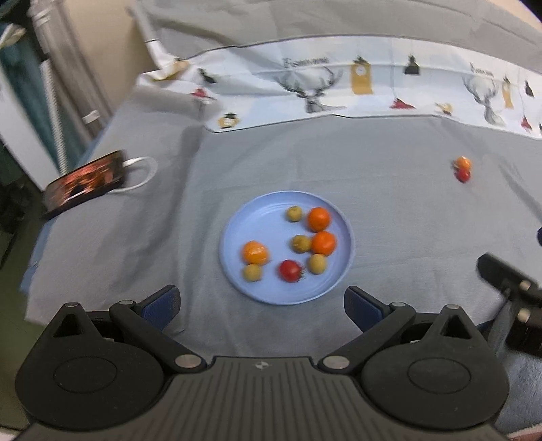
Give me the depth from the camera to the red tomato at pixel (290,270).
~13.2 inches
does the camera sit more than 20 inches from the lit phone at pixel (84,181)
No
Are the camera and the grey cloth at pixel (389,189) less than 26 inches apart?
Yes
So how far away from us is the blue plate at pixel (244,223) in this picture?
~15.9 inches
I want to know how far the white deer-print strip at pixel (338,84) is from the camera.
~23.7 inches
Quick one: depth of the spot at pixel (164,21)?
~18.1 inches
